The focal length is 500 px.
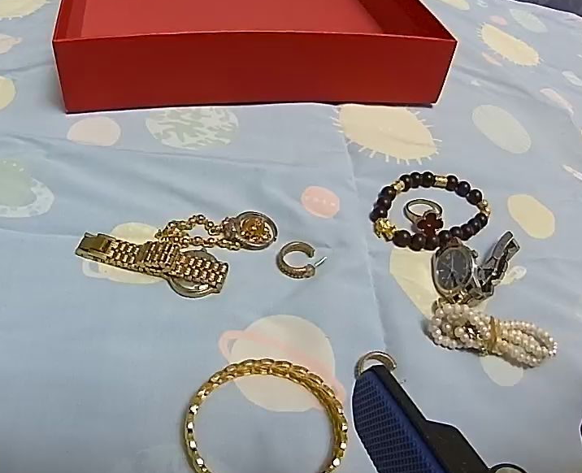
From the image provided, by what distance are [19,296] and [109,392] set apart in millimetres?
59

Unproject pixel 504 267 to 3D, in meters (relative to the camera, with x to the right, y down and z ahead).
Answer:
(0.109, 0.015, 0.238)

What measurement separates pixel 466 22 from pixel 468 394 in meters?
0.364

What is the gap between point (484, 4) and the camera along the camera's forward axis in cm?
48.4

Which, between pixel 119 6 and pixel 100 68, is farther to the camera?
pixel 119 6

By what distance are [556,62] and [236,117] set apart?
349 millimetres

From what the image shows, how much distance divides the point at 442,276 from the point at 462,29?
288mm

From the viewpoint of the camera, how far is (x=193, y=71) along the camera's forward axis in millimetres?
263

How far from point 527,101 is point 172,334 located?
325 mm

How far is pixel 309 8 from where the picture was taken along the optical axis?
388 mm

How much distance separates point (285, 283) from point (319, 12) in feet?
0.864

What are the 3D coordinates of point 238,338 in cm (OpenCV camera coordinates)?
(-2.0, 4.0, 19.6)

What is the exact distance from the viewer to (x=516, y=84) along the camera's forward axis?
0.373m

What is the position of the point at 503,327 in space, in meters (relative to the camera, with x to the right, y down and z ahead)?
(0.099, 0.040, 0.214)

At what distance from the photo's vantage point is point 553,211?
0.285 m

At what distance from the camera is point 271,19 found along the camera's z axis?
14.37 inches

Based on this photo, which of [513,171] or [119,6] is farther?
[119,6]

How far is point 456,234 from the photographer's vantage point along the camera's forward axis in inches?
9.89

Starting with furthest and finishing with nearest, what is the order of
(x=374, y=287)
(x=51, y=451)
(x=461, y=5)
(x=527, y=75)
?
(x=461, y=5)
(x=527, y=75)
(x=374, y=287)
(x=51, y=451)

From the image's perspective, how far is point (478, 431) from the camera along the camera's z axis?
19.0 cm

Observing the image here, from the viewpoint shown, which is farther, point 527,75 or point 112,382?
point 527,75

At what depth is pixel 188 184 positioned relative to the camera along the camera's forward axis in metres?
0.242

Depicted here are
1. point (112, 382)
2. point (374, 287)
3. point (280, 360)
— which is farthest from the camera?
point (374, 287)
